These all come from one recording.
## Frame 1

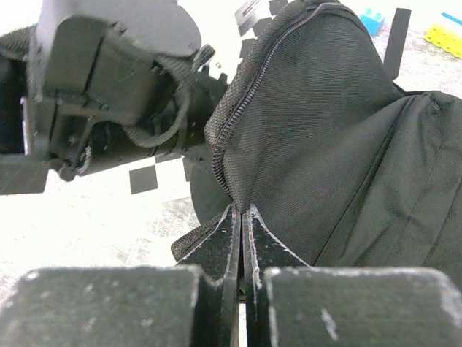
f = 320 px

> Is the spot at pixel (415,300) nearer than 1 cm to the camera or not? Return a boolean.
false
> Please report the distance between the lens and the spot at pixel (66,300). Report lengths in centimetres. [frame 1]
The spot at pixel (66,300) appears at a camera distance of 3.3 cm.
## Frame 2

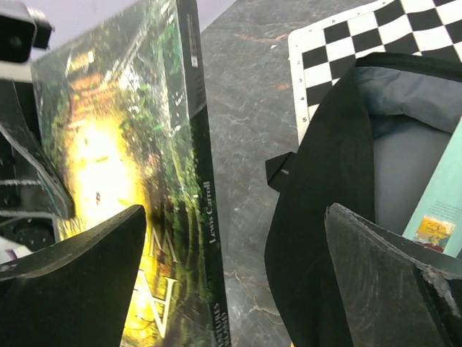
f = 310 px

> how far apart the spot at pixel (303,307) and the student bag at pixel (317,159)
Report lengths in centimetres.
In the real scene, the spot at pixel (303,307) and the student bag at pixel (317,159) are separated by 15.3 cm, point to point.
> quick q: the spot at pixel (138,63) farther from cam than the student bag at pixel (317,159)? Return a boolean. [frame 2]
false
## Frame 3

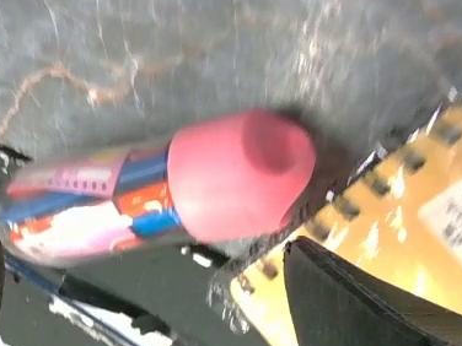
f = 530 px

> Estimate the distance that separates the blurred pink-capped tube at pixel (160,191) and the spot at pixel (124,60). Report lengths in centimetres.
The spot at pixel (124,60) lies at a distance from the blurred pink-capped tube at pixel (160,191) of about 7.5 cm.
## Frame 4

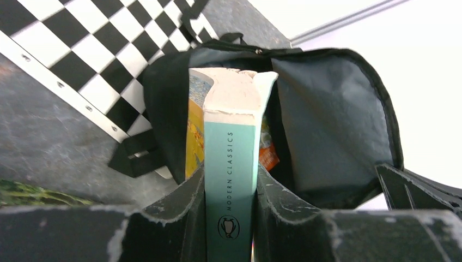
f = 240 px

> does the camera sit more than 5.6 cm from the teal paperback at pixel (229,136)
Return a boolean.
true
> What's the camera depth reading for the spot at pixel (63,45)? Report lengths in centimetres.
From where the picture was taken, the spot at pixel (63,45) is about 26.8 cm away.
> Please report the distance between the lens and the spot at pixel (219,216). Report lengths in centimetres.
The spot at pixel (219,216) is at a depth of 9.8 cm.
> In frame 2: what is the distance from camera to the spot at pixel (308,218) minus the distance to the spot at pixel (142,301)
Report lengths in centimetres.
The camera's distance to the spot at pixel (308,218) is greater than its distance to the spot at pixel (142,301) by 15.4 cm.
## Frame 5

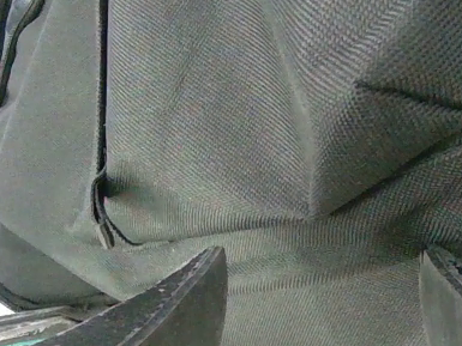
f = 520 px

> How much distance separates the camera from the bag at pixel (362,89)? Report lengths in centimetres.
By my estimate, the bag at pixel (362,89) is 10.2 cm from the camera.
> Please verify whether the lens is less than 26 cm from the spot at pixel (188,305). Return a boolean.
true
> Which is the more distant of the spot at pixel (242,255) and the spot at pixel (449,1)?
Out of the spot at pixel (242,255) and the spot at pixel (449,1), the one further from the camera is the spot at pixel (242,255).
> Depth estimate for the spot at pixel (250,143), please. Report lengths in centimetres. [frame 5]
From the lens, the spot at pixel (250,143) is about 14.6 cm away.
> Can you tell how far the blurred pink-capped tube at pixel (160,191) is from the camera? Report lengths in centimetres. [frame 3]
The blurred pink-capped tube at pixel (160,191) lies at roughly 18.0 cm from the camera.
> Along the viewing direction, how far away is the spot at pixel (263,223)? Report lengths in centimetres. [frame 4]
The spot at pixel (263,223) appears at a camera distance of 8.0 cm.
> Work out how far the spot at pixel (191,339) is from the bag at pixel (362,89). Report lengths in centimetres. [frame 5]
As the crow flies, the spot at pixel (191,339) to the bag at pixel (362,89) is 6.3 cm.
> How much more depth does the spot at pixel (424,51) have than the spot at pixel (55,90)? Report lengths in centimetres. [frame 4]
The spot at pixel (424,51) sits deeper in the scene than the spot at pixel (55,90), by 48.0 cm.
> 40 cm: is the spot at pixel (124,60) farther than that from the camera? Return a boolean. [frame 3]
false
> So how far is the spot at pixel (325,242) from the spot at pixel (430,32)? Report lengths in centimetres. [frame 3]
Measured point to point, the spot at pixel (325,242) and the spot at pixel (430,32) are 7.4 cm apart.
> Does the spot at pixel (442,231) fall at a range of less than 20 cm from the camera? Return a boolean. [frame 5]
true
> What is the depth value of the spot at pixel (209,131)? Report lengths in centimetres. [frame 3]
The photo places the spot at pixel (209,131) at a depth of 17.8 cm.
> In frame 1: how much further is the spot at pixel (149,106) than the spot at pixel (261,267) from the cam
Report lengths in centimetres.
Taking the spot at pixel (261,267) as the reference, the spot at pixel (149,106) is farther away by 9.5 cm.
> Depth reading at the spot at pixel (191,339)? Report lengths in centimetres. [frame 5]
In camera coordinates, the spot at pixel (191,339) has a depth of 11.0 cm.
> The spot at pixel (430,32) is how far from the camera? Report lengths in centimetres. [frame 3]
In camera coordinates, the spot at pixel (430,32) has a depth of 17.4 cm.
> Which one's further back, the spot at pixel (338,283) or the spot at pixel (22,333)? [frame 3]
Of the pair the spot at pixel (338,283) and the spot at pixel (22,333), the one farther out is the spot at pixel (22,333).
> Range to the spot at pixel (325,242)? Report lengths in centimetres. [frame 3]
By my estimate, the spot at pixel (325,242) is 18.8 cm from the camera.
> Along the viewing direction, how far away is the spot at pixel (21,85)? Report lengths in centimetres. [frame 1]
Measured from the camera, the spot at pixel (21,85) is 17.9 cm away.
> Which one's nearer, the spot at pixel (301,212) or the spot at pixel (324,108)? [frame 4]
In the depth comparison of the spot at pixel (301,212) and the spot at pixel (324,108), the closer one is the spot at pixel (301,212).
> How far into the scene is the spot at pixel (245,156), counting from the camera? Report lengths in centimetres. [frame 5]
The spot at pixel (245,156) sits 14.7 cm from the camera.
